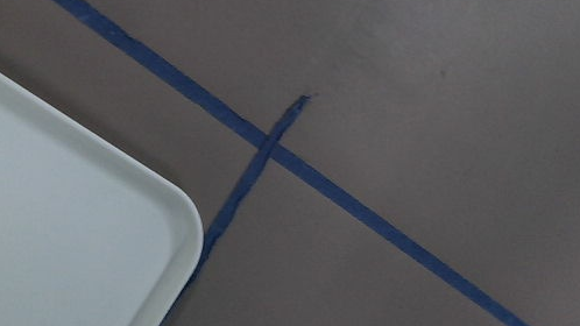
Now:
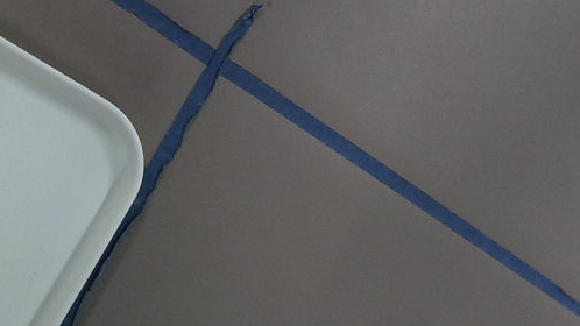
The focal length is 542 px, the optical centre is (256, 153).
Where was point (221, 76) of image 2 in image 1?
[271, 158]
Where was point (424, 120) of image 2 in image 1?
[445, 197]
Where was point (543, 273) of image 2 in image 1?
out of view
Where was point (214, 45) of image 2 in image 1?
[266, 132]
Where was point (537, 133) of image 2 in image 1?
[545, 208]
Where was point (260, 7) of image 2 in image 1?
[308, 98]
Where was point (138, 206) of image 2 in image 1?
[192, 276]
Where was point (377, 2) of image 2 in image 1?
[411, 92]
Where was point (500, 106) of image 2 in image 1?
[513, 184]
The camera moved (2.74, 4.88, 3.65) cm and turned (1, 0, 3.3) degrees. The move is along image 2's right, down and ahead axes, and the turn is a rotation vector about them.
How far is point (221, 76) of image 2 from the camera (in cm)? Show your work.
Same point in image 1: (271, 158)
Lens distortion: small
With the camera's turn undone = (271, 158) rotated by (-1, 0, -3.3) degrees = (272, 167)
Shift in y = 167 - 76 = 91 px
Pixels from centre = 167 - 153 = 14 px
Depth = (focal length × move down - pixels from centre × move ahead) / shift = (542 × 4.88 - 14 × 3.65) / 91 = (2644.96 - 51.1) / 91 = 2593.86 / 91 = 28.5 cm
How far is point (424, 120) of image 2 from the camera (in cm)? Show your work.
Same point in image 1: (445, 197)
Lens distortion: small
With the camera's turn undone = (445, 197) rotated by (-1, 0, -3.3) degrees = (448, 196)
Shift in y = 196 - 120 = 76 px
Pixels from centre = 196 - 153 = 43 px
Depth = (focal length × move down - pixels from centre × move ahead) / shift = (542 × 4.88 - 43 × 3.65) / 76 = (2644.96 - 156.95) / 76 = 2488.01 / 76 = 32.7 cm
